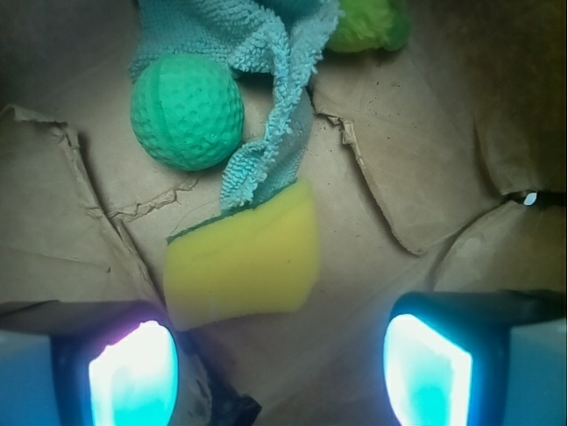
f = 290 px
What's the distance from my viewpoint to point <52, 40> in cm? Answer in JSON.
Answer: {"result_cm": 10.7}
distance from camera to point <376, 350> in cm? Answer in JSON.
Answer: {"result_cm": 12.8}
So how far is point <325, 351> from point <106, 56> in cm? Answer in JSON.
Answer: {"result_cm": 15.6}
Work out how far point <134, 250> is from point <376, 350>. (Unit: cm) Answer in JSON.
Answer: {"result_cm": 11.2}
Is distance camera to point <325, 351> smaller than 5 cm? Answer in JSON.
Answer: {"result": false}
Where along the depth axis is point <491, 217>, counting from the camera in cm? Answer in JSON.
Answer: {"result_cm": 12.6}
